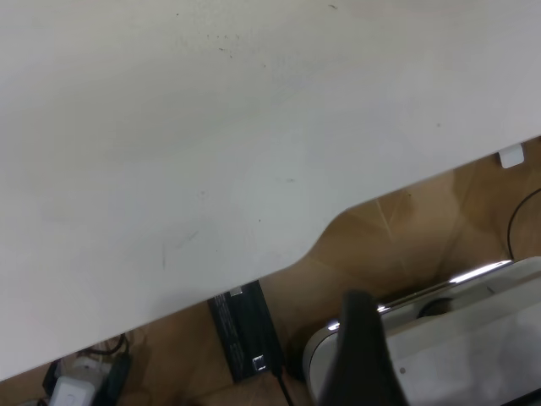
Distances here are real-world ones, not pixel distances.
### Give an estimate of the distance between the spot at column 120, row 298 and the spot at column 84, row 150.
11.1 cm

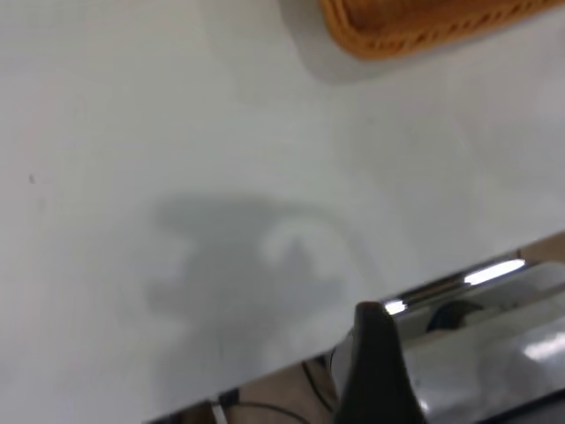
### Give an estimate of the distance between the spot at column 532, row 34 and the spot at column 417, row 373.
50.1 cm

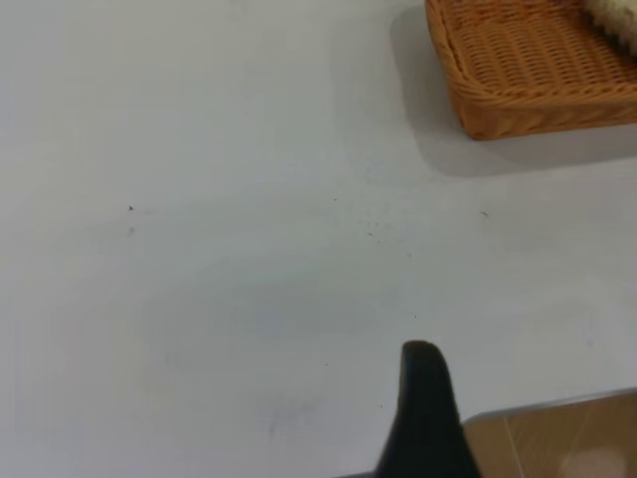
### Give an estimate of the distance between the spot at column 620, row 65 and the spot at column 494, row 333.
27.8 cm

